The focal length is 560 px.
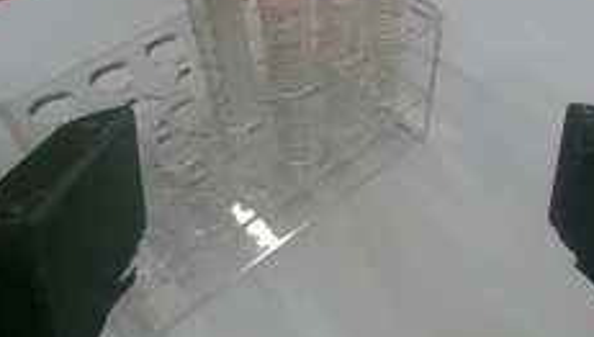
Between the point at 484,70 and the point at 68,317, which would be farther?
the point at 484,70

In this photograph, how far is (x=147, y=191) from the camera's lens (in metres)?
0.18

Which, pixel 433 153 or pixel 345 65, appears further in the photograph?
pixel 433 153

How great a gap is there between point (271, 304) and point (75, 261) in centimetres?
15.3

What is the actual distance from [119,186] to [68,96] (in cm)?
13.4

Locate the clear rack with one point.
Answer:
(279, 209)

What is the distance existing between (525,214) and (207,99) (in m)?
0.14

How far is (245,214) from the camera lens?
0.699ft

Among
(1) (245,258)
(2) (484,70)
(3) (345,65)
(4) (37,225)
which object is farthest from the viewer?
(2) (484,70)

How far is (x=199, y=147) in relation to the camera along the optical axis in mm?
186

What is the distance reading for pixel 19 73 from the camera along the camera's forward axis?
0.33 m

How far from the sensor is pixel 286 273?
0.23 meters

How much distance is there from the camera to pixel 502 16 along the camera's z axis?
322mm

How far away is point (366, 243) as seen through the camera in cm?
23.6

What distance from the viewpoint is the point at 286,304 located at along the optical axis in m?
0.22

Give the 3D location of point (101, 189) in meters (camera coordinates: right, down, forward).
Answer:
(-0.029, 0.003, 0.083)

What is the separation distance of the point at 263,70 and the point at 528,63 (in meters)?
0.16

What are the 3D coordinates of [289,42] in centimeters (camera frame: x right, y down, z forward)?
(-0.2, -4.1, 18.2)
